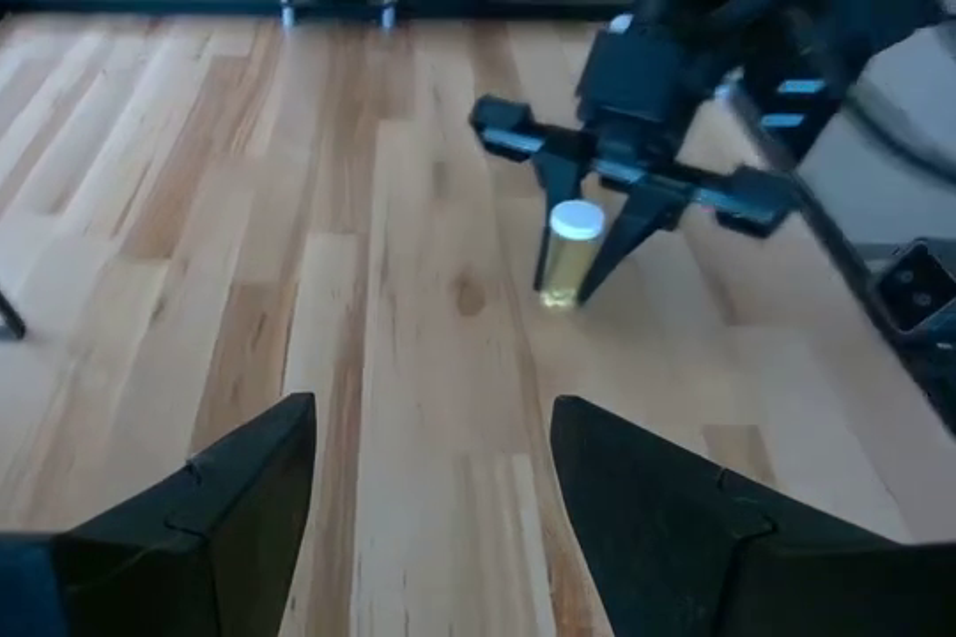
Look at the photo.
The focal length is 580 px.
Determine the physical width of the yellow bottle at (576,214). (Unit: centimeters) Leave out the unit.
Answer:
2.5
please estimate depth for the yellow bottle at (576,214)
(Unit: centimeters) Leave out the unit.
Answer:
31.9
